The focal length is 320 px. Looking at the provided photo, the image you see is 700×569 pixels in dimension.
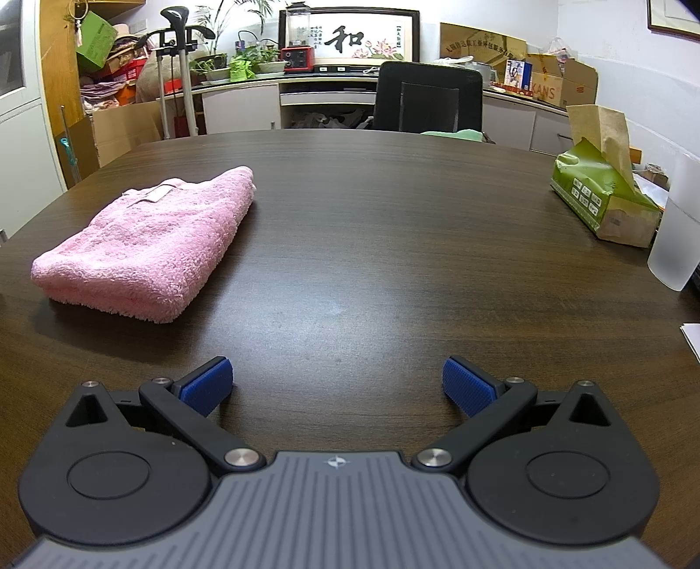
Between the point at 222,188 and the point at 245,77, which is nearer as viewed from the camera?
the point at 222,188

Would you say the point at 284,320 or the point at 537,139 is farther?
the point at 537,139

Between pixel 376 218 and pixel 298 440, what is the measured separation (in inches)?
8.14

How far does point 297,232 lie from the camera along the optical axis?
10.44 inches

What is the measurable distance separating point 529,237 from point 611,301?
0.333 ft

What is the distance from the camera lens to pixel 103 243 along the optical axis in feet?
0.70

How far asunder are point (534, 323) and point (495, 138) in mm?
1575

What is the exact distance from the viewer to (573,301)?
197 mm

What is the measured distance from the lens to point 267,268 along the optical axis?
0.23 meters

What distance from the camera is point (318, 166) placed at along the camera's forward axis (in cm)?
39.7

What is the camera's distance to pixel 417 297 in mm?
202

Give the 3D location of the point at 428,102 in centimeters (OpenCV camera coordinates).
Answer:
(37.4, -77.6, 118.0)

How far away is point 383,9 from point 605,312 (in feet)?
7.11

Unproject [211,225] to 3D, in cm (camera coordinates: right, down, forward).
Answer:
(-9.4, -4.5, 22.1)

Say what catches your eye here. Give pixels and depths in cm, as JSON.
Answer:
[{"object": "broad dark wood-grain bench", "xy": [393, 210], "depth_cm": 29.7}, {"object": "pink terry towel", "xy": [145, 244], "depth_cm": 21.4}, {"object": "green tissue pack", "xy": [605, 192], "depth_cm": 25.1}]

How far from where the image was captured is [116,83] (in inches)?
56.12

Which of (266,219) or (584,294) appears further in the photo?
(266,219)

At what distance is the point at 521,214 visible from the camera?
11.94 inches
